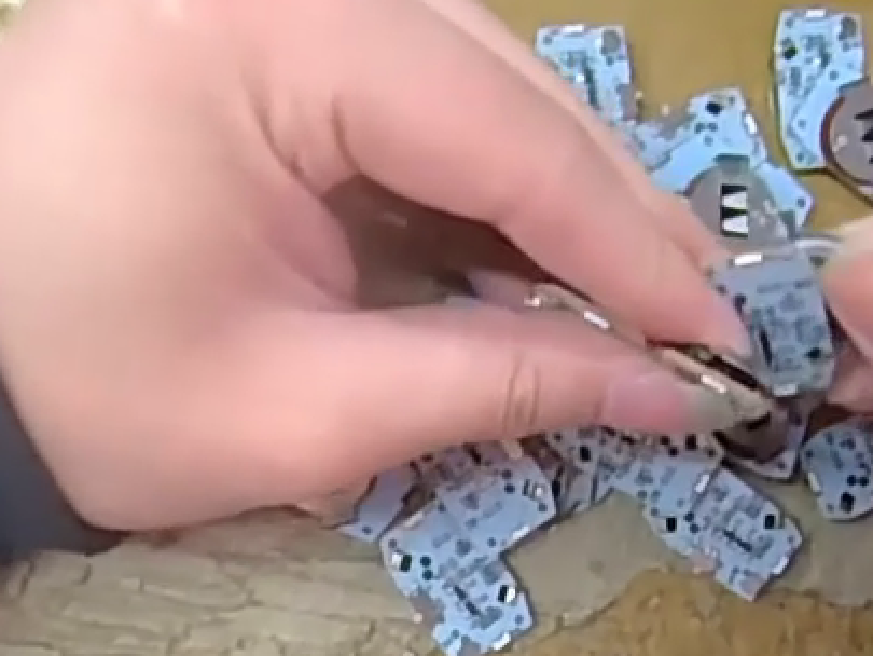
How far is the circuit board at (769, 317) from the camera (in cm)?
17.6
